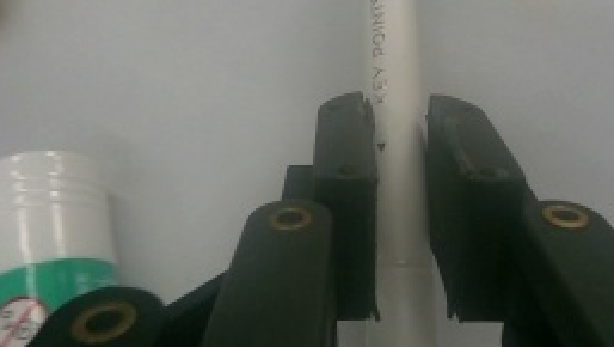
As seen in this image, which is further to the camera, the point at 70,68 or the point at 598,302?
the point at 70,68

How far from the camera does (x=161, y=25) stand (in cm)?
15.8

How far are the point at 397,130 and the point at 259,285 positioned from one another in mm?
49

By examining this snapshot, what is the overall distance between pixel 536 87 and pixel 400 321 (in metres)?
0.082

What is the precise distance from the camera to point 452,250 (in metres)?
0.080

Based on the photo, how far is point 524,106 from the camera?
133 millimetres

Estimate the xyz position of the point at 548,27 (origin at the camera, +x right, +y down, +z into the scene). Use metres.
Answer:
(0.070, -0.042, 0.142)

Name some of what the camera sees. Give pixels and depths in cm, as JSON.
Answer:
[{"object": "white pen", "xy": [390, 37], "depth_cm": 11.0}]

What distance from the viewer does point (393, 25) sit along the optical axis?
111 millimetres

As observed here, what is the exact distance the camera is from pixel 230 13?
0.517 ft

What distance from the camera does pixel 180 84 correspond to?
0.149 meters

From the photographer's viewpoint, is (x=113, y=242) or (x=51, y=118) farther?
(x=51, y=118)

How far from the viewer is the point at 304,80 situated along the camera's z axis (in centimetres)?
14.4

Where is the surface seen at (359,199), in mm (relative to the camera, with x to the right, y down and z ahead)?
(8, 4, 78)

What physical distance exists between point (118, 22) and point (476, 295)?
0.134 m

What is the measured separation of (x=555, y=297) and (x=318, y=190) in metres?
0.036

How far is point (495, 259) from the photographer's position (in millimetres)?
75

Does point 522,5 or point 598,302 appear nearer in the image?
point 598,302
